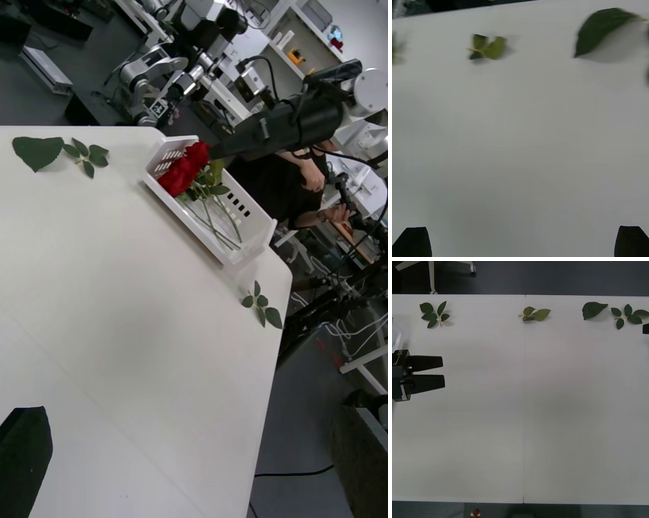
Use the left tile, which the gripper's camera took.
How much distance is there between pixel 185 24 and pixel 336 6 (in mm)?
3597

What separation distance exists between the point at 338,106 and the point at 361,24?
5197 mm

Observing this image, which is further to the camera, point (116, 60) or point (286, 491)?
point (116, 60)

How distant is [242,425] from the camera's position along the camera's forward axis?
20.34 inches

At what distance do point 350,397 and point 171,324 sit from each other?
2426 millimetres

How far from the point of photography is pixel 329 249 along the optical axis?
4114mm

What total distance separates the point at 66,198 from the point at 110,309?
0.234 m

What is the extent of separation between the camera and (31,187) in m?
0.534

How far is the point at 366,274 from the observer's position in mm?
1061

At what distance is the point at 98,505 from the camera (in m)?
0.320

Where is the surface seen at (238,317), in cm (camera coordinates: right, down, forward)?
(10.5, 13.0, 71.3)

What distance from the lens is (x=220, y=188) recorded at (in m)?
0.928

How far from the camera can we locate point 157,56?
2.034 meters

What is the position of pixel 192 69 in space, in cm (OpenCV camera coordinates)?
(-0.2, -123.6, 205.4)

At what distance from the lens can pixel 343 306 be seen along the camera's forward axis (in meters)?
1.071

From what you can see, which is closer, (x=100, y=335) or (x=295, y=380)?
(x=100, y=335)

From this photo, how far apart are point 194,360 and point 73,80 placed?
3004mm

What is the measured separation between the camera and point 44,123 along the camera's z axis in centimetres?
203.7

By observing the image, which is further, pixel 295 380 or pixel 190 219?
pixel 295 380

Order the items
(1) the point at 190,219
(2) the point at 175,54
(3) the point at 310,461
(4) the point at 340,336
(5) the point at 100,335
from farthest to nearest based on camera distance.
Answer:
(4) the point at 340,336, (2) the point at 175,54, (3) the point at 310,461, (1) the point at 190,219, (5) the point at 100,335

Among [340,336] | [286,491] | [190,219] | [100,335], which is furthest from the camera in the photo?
[340,336]

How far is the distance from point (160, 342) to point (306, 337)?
0.796 m

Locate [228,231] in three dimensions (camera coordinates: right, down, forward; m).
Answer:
(0.108, -0.082, 0.956)
